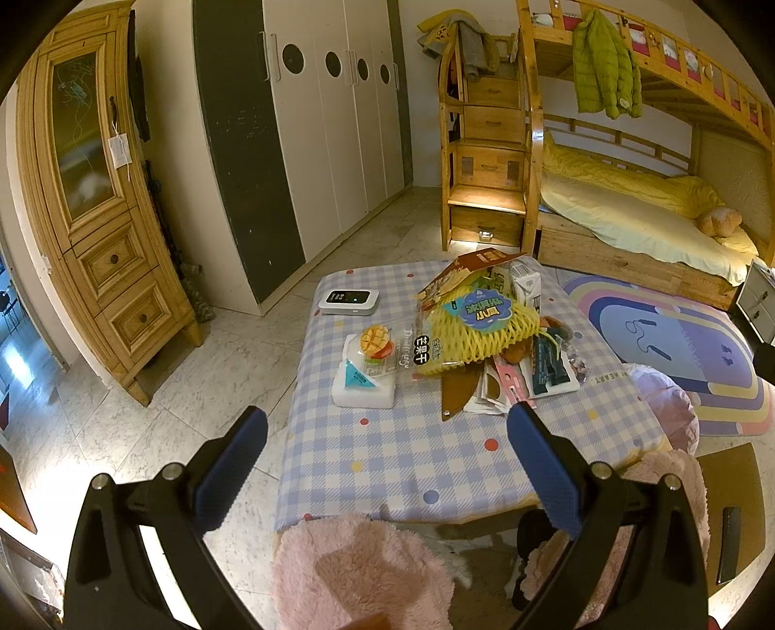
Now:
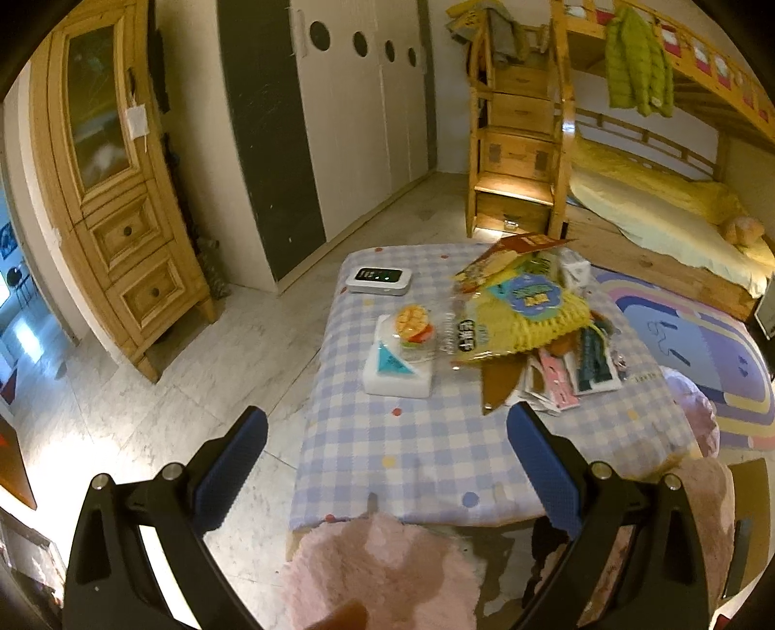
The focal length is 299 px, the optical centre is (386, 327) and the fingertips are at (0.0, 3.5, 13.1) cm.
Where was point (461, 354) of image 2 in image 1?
[417, 367]
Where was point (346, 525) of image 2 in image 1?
[320, 522]
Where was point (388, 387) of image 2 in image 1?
[355, 400]
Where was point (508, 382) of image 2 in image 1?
[466, 390]
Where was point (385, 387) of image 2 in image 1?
[352, 400]
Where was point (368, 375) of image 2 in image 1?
[337, 390]
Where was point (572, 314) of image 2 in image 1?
[521, 324]
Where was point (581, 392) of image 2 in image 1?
[537, 395]
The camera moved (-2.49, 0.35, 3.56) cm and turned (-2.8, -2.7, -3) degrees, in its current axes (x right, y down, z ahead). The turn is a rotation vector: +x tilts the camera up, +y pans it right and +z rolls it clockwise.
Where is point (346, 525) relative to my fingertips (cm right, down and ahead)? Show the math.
Match in image 1: (320, 522)
Lens distortion: noticeable, but triangulation still works here
Corrected for the turn = (320, 522) rotated by (2.8, 2.7, 3) degrees = (327, 497)
Shift in y = 497 - 525 = -28 px
Pixels from centre = 497 - 327 = 170 px
Depth = (focal length * move down - pixels from centre * move ahead) / shift = (299 * 0.35 - 170 * 3.56) / (-28) = (104.65 - 605.2) / (-28) = -500.55 / (-28) = 17.9 cm
Right of the camera: about -2.9 cm
Down from the camera: about 14.2 cm
From the fingertips = (right, down, depth) - fingertips = (-2.9, 14.2, 17.9) - (0.0, 3.5, 13.1) = (-2.9, 10.7, 4.8) cm
Is that point where the fingertips would close? no
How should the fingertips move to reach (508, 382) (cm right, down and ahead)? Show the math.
Match in image 1: (466, 390)
Lens distortion: too large to triangulate
Depth by eye: about 29.3 cm
Right of the camera: about 12.8 cm
Down from the camera: about 5.7 cm
From the fingertips = (right, down, depth) - fingertips = (12.8, 5.7, 29.3) - (0.0, 3.5, 13.1) = (12.8, 2.2, 16.2) cm
Is that point where the fingertips would close? no
